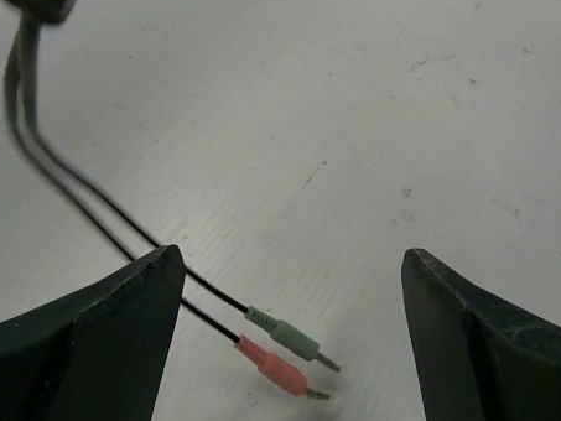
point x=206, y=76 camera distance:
31.5 centimetres
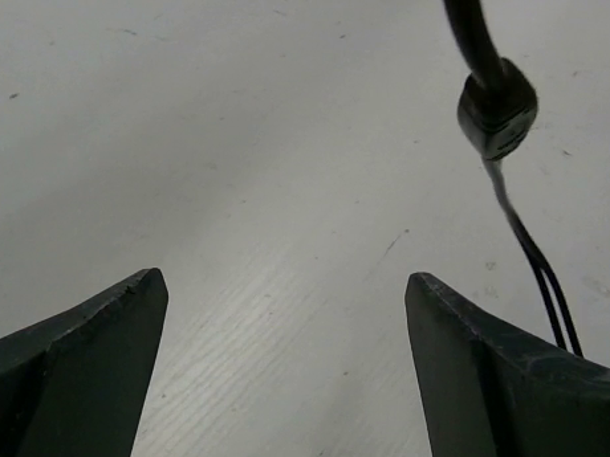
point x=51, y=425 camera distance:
8.7 centimetres
